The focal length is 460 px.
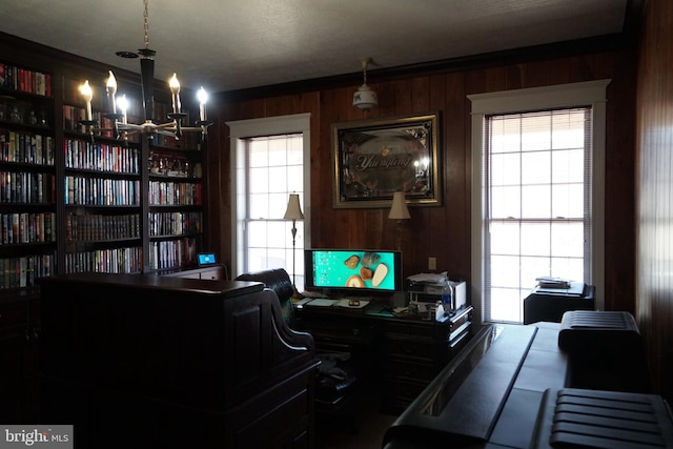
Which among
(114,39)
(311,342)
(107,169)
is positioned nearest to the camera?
(311,342)

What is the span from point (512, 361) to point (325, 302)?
2.69 metres

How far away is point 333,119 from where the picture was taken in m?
4.34

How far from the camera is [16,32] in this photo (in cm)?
319

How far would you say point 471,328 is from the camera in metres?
3.76

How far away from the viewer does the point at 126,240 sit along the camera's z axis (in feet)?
14.2

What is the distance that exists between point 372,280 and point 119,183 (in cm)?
245

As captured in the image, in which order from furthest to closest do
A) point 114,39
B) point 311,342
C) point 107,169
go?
point 107,169 → point 114,39 → point 311,342

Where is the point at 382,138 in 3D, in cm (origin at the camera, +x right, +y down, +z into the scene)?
(40, -76, 410)

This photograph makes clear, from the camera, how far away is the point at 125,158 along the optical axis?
4238 millimetres

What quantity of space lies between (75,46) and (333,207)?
2.43m

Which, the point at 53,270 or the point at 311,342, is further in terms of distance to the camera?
the point at 53,270

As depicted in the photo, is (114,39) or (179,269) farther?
(179,269)

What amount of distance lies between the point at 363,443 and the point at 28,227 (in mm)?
2905

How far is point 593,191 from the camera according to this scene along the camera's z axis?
133 inches

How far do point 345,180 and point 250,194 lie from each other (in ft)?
3.84

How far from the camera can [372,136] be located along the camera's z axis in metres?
4.14

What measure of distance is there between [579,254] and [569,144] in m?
0.84

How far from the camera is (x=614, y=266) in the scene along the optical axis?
3350 millimetres

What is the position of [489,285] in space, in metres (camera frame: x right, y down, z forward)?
(1.25, 0.50, 3.80)

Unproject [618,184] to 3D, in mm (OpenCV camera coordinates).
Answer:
(2021, -286, 3318)

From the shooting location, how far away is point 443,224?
12.8 ft
